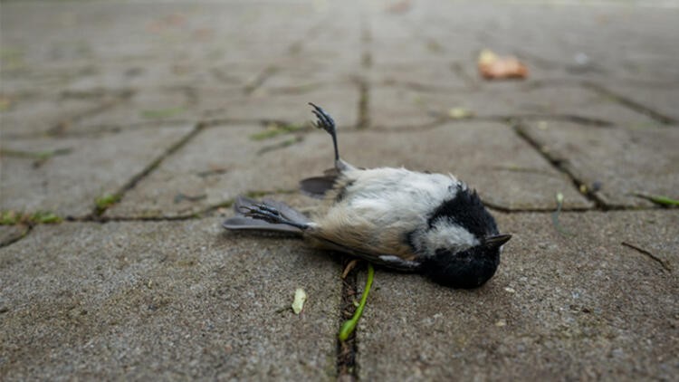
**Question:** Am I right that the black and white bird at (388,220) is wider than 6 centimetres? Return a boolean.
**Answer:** false

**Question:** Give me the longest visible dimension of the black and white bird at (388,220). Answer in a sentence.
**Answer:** Along its longest axis, the black and white bird at (388,220) measures 10.5 centimetres.

